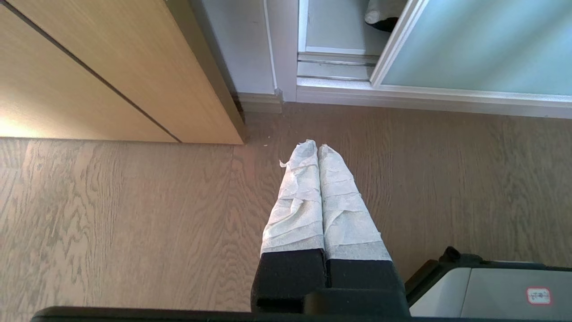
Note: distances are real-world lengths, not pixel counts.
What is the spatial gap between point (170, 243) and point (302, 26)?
1.923ft

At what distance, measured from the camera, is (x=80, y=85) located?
439mm

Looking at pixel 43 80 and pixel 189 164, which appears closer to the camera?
pixel 43 80

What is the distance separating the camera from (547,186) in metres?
0.718

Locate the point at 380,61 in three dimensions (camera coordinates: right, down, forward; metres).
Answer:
(0.194, -0.213, 0.604)

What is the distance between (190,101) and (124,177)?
37.0 cm

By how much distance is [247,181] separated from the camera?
722mm

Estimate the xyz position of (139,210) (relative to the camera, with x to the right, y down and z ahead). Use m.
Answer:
(-0.358, 0.113, 0.704)

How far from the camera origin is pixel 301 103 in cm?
77.3

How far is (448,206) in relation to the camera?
0.712 m

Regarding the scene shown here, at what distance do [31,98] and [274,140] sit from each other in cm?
47.9

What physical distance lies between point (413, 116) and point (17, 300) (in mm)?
1052

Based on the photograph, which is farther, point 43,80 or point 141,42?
point 43,80

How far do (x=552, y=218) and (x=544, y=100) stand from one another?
0.283m

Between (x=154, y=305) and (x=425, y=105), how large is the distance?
0.805m

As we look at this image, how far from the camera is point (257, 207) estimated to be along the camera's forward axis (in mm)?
708

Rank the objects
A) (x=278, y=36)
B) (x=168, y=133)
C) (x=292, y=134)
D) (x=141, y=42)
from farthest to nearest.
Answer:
(x=292, y=134) > (x=168, y=133) > (x=278, y=36) > (x=141, y=42)

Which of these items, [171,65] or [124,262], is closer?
[171,65]

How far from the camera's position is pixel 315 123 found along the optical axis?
2.497 ft

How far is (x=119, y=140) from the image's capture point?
2.418 feet

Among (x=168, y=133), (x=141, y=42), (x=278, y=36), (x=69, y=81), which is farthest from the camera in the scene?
(x=168, y=133)

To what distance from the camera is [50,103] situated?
50.9cm

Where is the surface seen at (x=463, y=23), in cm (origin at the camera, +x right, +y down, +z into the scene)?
(28.6, -22.9, 47.2)
